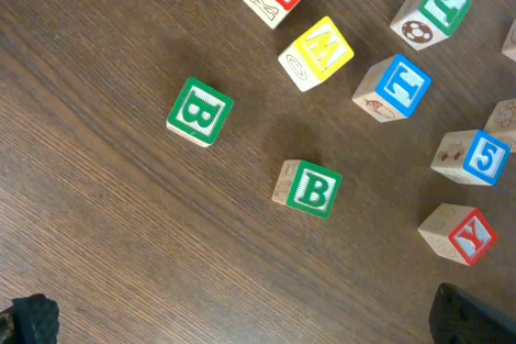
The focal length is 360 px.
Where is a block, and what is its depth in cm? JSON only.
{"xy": [318, 53], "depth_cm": 21.6}
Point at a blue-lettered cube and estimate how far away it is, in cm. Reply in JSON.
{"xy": [394, 86], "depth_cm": 22.5}
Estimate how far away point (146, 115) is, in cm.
23.0
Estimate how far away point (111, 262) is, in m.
0.231
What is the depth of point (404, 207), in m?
0.266
